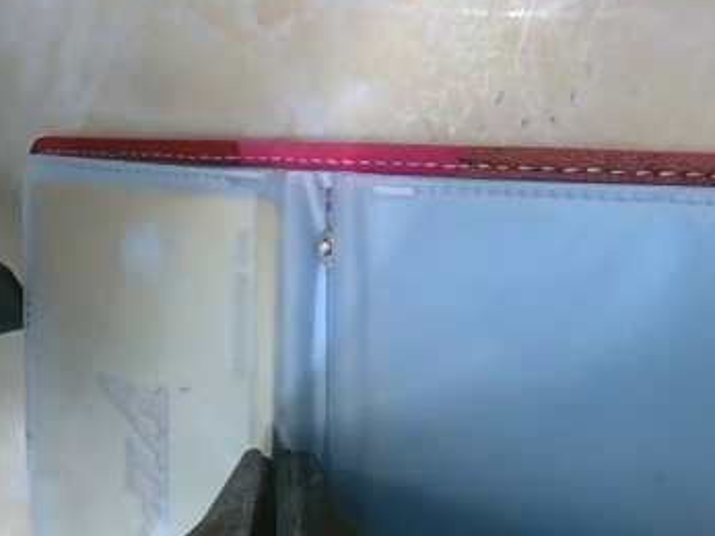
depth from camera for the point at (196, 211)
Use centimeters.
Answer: 14.8 cm
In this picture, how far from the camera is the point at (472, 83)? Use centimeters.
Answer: 12.8 cm
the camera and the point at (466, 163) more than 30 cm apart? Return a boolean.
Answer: false
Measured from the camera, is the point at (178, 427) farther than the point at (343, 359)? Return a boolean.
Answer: true
